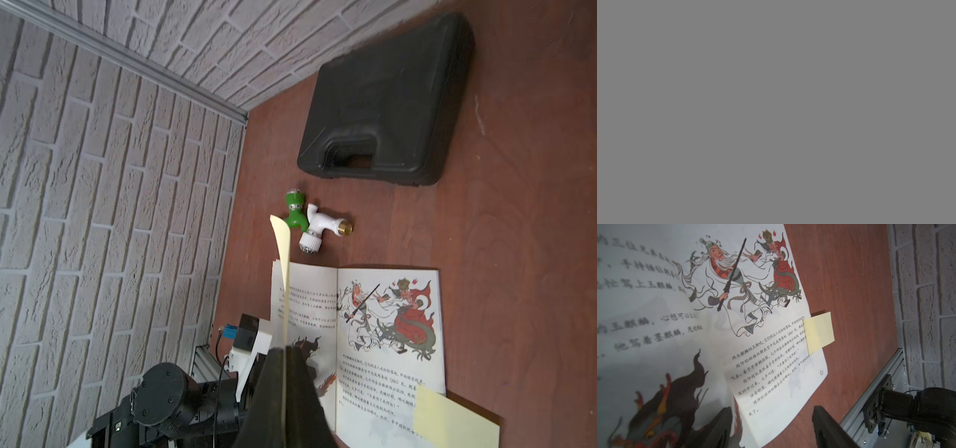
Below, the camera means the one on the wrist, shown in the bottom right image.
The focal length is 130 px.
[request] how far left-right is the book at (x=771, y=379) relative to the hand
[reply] 0.4 cm to the left
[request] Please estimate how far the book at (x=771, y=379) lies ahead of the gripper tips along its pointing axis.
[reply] 5.6 cm
